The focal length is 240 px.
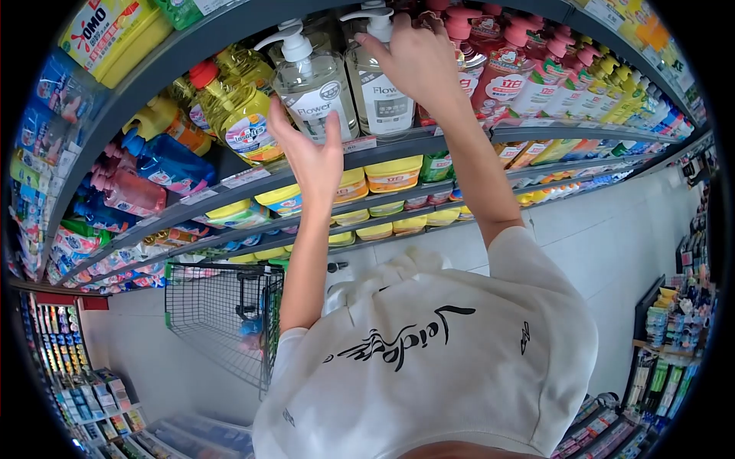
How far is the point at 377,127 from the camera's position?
35.9 cm

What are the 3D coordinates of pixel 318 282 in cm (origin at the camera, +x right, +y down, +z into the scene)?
(-7.7, 8.3, 36.0)

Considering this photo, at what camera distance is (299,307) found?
1.136ft

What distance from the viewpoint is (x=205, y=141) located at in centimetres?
41.4

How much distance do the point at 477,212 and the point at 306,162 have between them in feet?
0.86

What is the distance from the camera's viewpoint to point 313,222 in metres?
0.30

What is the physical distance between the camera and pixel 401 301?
1.301 feet

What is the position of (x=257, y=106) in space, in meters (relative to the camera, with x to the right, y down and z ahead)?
(-0.155, -0.175, 0.273)

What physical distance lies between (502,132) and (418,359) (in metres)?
0.46

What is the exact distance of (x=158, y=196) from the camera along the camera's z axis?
429 mm

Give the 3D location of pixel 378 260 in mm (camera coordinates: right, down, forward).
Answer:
(67, 192, 1456)

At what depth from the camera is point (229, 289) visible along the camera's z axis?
4.025 feet

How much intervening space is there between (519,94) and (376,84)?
258mm

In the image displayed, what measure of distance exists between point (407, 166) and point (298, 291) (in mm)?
395

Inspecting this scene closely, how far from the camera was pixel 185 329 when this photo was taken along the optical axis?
0.90 meters

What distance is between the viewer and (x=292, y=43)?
0.20 meters
